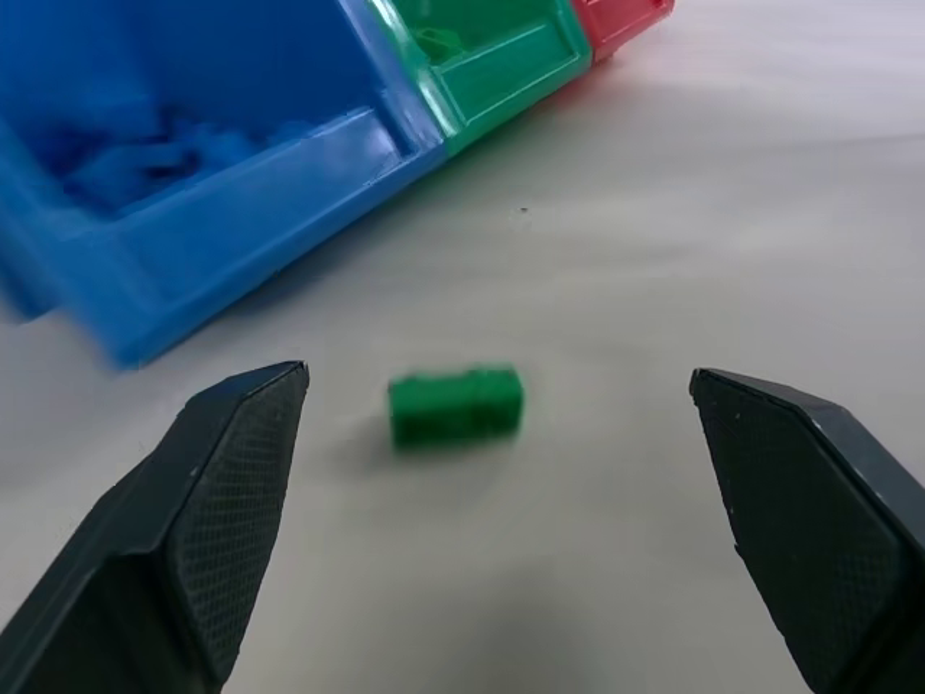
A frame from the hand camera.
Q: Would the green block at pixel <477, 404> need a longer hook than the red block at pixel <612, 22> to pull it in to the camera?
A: no
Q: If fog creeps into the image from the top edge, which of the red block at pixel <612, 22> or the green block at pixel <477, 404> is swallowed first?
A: the red block
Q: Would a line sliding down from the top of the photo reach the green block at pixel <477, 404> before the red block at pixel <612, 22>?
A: no
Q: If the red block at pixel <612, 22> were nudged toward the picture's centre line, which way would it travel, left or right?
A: left
